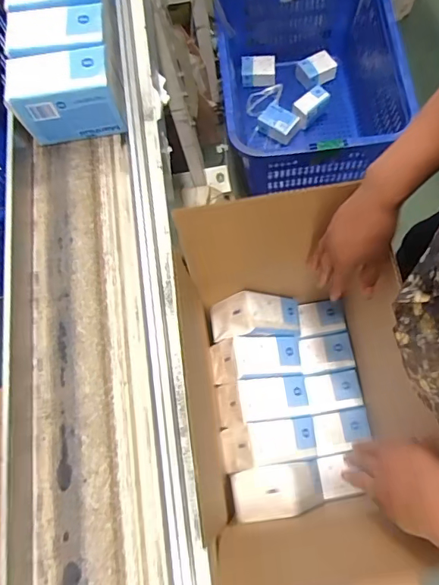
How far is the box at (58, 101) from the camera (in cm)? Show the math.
Edge pixels: (6, 105), (122, 87)
Real size ≈ 14.8 cm
Size in pixels = √((122 - 6)² + (105 - 87)²) = 117 px
Focal length ≈ 460 px
Distance = focal length × real size / size in pixels = 460 × 14.8 / 117 = 58.2 cm
